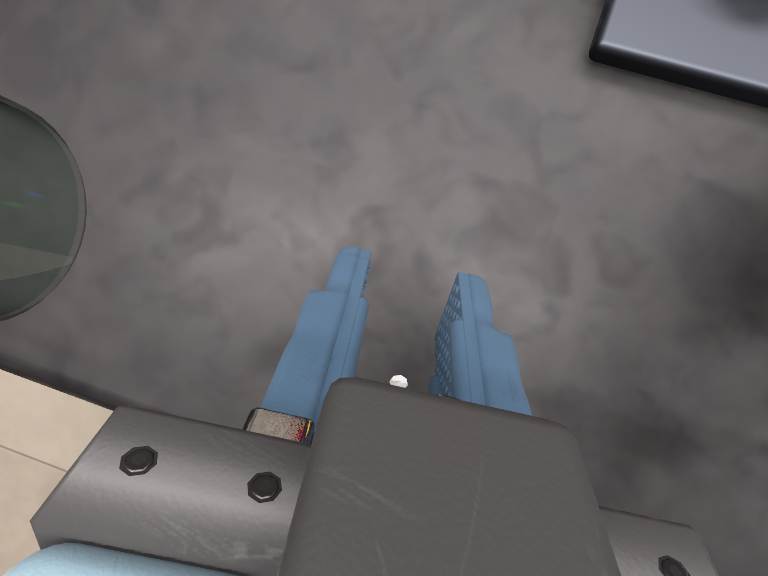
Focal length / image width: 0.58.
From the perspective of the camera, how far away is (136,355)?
0.23 metres

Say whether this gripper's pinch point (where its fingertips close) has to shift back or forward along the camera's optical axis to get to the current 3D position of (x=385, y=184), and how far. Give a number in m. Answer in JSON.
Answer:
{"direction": "forward", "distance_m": 0.062}

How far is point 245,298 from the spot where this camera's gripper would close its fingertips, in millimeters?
101

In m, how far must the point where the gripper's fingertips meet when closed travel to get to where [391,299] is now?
0.06

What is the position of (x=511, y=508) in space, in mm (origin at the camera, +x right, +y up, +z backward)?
(13, -22, -45)

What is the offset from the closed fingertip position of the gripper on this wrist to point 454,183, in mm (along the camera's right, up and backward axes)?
(26, 52, -60)

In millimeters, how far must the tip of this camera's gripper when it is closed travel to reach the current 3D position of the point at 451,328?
34

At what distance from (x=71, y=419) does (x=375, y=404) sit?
1.25 meters

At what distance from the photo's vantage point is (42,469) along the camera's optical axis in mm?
1043

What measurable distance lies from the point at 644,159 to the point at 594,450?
135mm

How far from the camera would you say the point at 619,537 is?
7.0 centimetres

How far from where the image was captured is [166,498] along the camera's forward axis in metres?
0.06

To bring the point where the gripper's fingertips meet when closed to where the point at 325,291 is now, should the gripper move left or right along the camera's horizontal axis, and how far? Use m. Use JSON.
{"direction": "left", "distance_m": 0.023}

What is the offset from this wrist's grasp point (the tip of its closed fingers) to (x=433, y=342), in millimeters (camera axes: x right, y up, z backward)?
(16, -24, -59)

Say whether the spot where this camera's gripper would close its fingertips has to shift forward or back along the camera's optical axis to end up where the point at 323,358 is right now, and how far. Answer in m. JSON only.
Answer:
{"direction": "back", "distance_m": 0.056}

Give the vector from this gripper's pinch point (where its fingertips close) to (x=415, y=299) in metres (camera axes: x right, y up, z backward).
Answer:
(0.008, -0.003, -0.060)

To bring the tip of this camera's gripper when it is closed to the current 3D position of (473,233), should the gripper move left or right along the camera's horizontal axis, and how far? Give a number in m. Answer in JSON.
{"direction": "right", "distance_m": 0.035}

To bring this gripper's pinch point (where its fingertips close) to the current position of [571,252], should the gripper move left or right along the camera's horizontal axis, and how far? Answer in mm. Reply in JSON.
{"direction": "right", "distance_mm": 80}

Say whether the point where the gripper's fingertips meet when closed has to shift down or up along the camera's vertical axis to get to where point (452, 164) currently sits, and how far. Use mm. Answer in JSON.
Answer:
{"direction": "up", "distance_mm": 61}

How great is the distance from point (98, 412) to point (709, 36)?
121.0 cm
